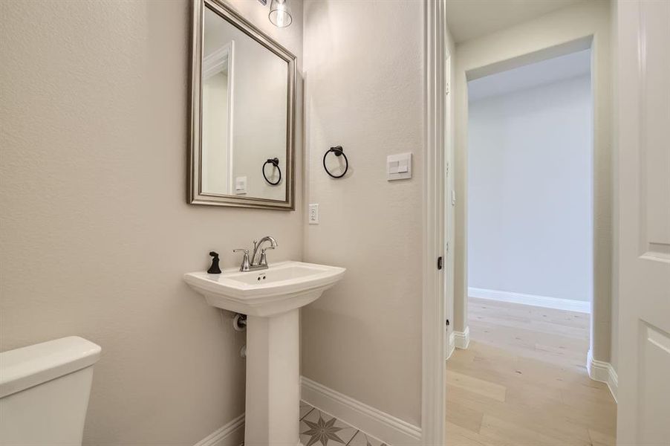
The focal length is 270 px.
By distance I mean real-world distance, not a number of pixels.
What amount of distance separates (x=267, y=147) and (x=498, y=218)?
11.2 ft

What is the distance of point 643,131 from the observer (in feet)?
2.49

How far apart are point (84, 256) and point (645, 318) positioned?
66.3 inches

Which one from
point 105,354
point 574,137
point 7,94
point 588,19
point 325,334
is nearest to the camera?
point 7,94

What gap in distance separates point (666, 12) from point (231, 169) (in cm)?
151

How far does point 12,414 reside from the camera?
0.60m

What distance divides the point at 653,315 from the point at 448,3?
88.4 inches

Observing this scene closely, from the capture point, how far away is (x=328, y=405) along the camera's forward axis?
1511 millimetres

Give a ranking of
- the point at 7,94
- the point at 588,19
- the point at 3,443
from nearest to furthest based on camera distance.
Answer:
1. the point at 3,443
2. the point at 7,94
3. the point at 588,19

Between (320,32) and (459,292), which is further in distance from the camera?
(459,292)

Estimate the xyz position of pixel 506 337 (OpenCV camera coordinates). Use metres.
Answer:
(1.60, 1.06, 2.50)

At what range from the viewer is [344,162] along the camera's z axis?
1.48m

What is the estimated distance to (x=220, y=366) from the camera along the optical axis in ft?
4.10

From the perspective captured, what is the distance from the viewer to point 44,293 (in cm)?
79

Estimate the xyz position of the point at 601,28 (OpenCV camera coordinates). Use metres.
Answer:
(1.82, -1.33, 1.83)

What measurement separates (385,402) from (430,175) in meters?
1.12

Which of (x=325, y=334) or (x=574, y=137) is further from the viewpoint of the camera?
(x=574, y=137)

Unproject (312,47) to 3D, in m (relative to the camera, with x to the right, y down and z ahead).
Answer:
(-0.14, -1.07, 1.64)

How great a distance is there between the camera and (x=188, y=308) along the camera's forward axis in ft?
3.70

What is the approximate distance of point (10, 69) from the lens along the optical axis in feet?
2.39

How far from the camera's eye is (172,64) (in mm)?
1073

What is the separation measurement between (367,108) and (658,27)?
98cm

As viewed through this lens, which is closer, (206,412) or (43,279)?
(43,279)
